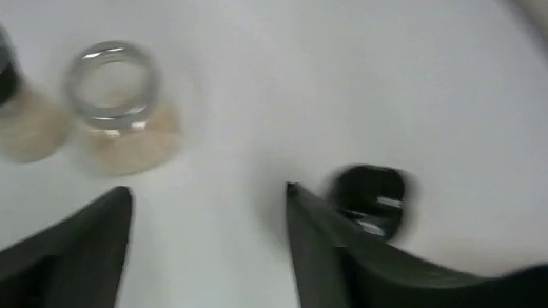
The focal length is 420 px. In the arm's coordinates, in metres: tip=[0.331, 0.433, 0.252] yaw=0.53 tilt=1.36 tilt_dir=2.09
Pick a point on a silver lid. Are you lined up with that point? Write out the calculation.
Silver lid: pixel (133, 111)
Where the gripper would land if it went straight down: (202, 286)
Gap right in the image: about -0.050 m
Gap up in the image: about 0.100 m
Image right, in the arm's axes = (cos(yaw), sin(yaw)) = (cos(0.53), sin(0.53)) = (0.863, 0.506)
Image up, in the arm's axes = (-sin(yaw), cos(yaw)) = (-0.506, 0.863)
Move = gap right * image right + gap up * image up = -0.050 * (0.863, 0.506) + 0.100 * (-0.506, 0.863) = (-0.094, 0.061) m
Target = tip + move = (0.331, 0.433) + (-0.094, 0.061) = (0.237, 0.494) m
Length of the move = sqrt((-0.094)^2 + 0.061^2) = 0.112 m
Lined up (within 0.02 m)? 0.112 >= 0.02, so no
